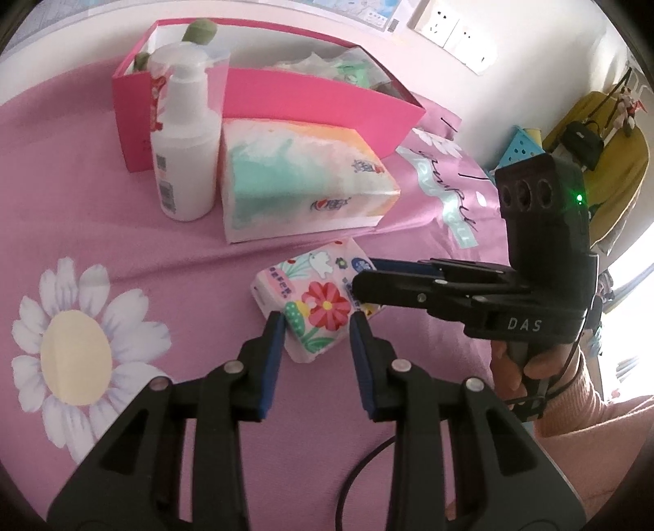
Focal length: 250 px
the small flowered tissue pack at column 315, row 298 distance from viewpoint: 13.0cm
spatial distance the small flowered tissue pack at column 315, row 298 to the large tissue pack at column 303, row 184: 6.7cm
3D dist the white pump bottle at column 184, row 163 to point column 189, row 137: 1.7cm
the pink box at column 319, row 98 to point column 162, row 367 straight line: 21.7cm
the large tissue pack at column 303, row 184 depth value: 14.4cm
distance camera to point column 154, row 131: 10.2cm
